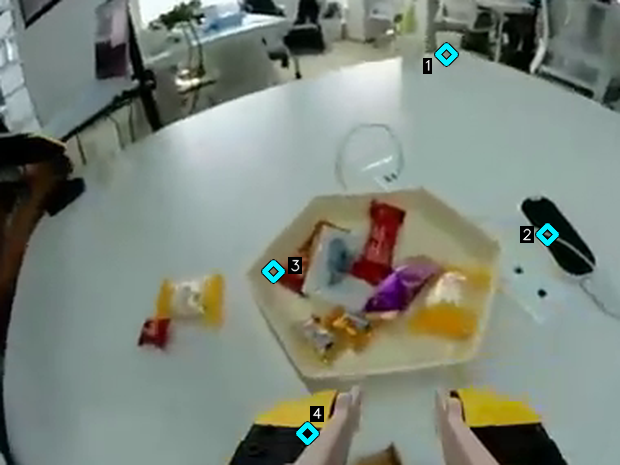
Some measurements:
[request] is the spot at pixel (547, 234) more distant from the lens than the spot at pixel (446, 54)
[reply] No
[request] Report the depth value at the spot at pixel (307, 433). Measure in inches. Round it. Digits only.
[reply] 3
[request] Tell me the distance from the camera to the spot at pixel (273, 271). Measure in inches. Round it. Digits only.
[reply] 12
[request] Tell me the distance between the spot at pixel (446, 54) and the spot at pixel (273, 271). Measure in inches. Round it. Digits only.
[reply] 32
